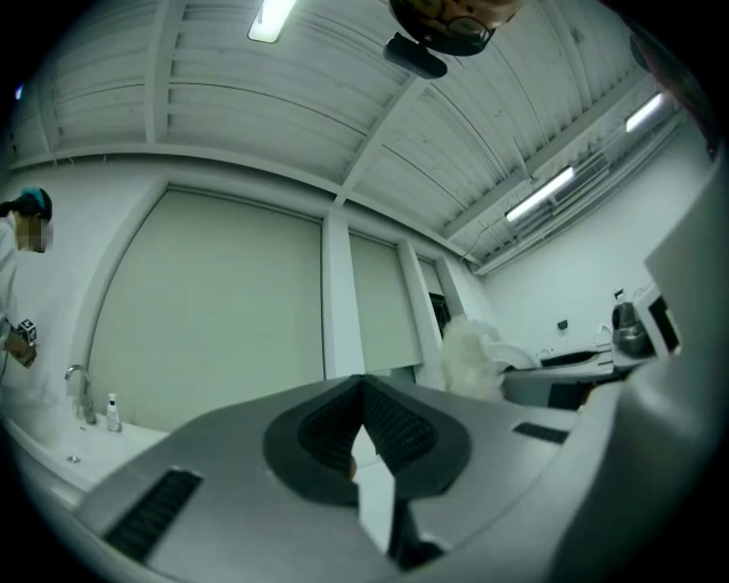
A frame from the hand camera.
I'd like the distance from the camera to pixel column 235, row 325.
1: 895 mm
2: 1451 mm
=> 1
what is distance of pixel column 218, row 379 to the camera
1: 342 mm
2: 493 mm
3: 1023 mm
4: 710 mm
=> 4
Seen from the camera, which is farther off, pixel column 272, row 207 or pixel column 262, row 276?
1: pixel column 272, row 207
2: pixel column 262, row 276
=> 1
